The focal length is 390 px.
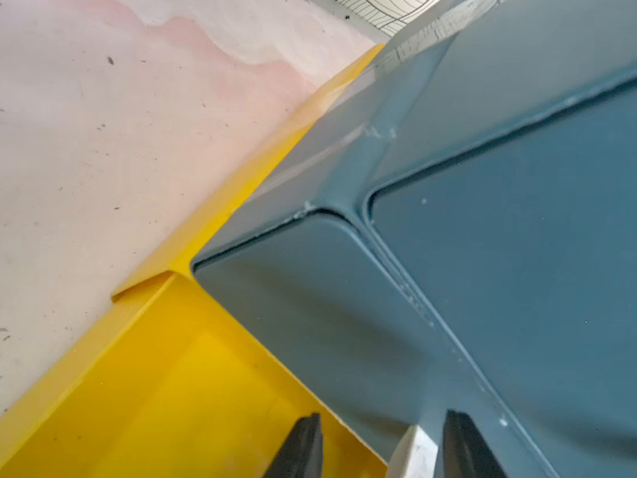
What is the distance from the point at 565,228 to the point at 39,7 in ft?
0.793

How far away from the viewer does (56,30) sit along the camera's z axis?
20.4 cm

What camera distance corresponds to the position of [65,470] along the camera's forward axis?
6.61 inches

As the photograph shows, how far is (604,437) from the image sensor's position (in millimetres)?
91

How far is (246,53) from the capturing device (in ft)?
0.907

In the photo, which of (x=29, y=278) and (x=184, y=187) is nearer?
(x=29, y=278)

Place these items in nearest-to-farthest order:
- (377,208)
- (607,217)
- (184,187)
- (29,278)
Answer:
(607,217) < (377,208) < (29,278) < (184,187)

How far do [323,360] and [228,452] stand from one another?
4.06 inches

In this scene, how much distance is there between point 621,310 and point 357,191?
5.7cm

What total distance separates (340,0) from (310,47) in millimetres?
106

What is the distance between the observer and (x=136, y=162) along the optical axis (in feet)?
0.703

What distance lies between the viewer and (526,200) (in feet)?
0.205

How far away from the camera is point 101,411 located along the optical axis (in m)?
0.179

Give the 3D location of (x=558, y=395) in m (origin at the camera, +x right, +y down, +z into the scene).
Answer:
(0.060, 0.036, 0.090)

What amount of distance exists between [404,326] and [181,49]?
0.219 meters

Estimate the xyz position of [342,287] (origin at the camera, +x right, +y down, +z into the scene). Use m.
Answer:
(0.007, 0.011, 0.100)

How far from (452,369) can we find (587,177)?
6.5cm

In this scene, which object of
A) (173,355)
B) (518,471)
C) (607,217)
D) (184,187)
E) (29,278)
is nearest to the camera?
(607,217)

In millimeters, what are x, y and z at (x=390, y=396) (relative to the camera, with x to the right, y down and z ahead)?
(25, 48, 129)

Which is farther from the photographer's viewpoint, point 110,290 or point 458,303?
point 110,290

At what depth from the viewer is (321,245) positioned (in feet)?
0.304

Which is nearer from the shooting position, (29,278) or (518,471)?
(518,471)

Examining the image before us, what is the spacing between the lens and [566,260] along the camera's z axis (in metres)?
0.066
